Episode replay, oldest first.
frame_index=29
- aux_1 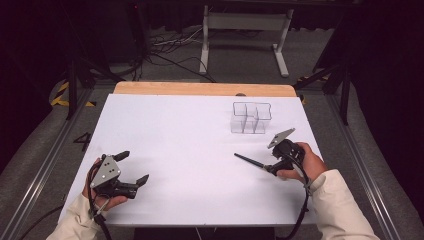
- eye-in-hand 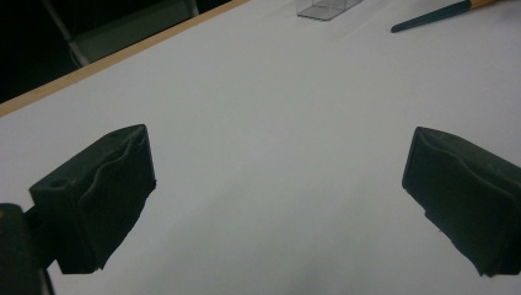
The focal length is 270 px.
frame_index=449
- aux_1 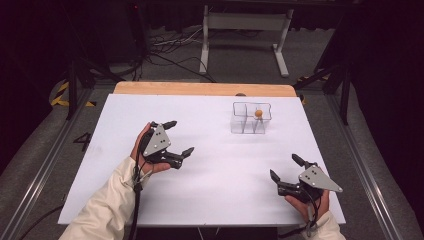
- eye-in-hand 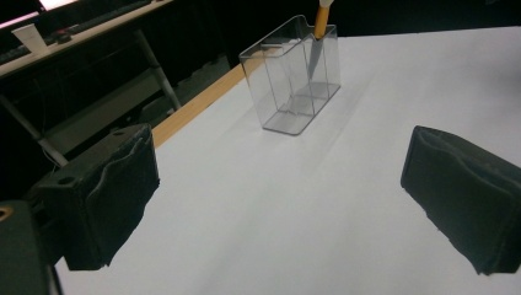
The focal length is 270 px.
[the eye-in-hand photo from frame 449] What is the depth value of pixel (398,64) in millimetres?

approximately 397 mm

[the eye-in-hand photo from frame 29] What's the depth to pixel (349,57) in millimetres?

approximately 295 mm

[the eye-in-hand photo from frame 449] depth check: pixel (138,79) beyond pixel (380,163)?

yes

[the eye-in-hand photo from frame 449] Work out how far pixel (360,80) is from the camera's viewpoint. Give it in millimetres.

approximately 391 mm

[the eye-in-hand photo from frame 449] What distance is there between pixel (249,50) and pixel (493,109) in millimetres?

approximately 266 mm

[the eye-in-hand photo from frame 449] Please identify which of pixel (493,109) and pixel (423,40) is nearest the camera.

pixel (493,109)

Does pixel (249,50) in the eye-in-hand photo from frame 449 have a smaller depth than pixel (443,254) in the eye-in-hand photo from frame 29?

no

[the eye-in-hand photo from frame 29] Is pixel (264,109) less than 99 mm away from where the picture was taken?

no

